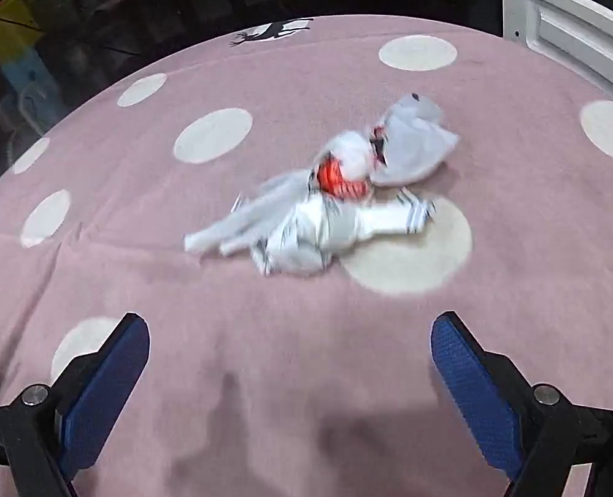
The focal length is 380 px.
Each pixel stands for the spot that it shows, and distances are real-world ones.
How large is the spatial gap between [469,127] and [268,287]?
0.534ft

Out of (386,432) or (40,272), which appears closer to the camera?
(386,432)

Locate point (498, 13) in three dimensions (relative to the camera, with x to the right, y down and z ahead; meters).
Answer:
(0.564, -0.658, 0.825)

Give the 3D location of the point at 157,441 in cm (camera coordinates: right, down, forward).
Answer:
(-7.1, 9.6, 15.8)

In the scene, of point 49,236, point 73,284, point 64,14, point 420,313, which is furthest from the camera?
point 64,14

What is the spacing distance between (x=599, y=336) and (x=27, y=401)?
0.683 ft

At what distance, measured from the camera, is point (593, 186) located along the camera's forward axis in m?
0.172

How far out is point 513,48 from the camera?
0.870 ft

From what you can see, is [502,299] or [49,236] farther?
[49,236]

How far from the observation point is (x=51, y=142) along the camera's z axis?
40.1 cm

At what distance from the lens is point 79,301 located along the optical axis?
223 millimetres

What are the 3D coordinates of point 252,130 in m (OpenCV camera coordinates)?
(-0.042, -0.091, 0.280)

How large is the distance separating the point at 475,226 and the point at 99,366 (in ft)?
0.581

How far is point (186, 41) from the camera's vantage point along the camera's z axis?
3.001 ft

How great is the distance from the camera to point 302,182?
0.673ft

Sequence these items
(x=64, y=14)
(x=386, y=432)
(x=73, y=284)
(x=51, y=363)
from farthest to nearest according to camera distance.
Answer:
(x=64, y=14) → (x=73, y=284) → (x=51, y=363) → (x=386, y=432)

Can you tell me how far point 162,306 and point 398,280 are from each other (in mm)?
130

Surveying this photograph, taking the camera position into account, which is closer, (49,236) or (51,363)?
(51,363)

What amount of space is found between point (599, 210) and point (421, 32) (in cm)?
24.7

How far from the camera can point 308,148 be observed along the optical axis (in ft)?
0.820

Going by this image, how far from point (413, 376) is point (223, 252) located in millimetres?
119

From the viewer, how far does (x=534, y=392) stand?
0.073 m

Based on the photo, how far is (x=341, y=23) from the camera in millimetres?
363
